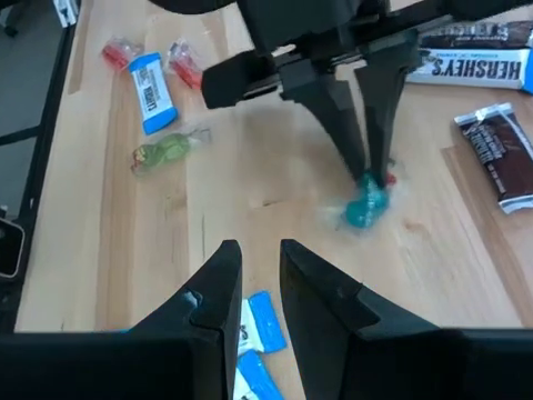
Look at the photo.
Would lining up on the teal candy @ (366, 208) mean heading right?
yep
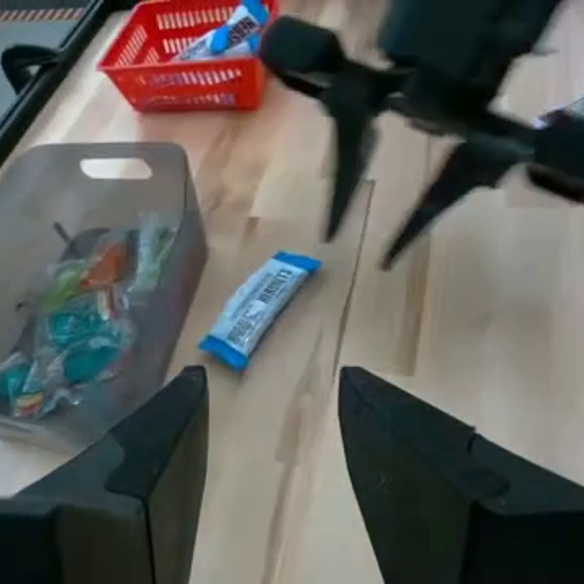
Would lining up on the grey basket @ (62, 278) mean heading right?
nope
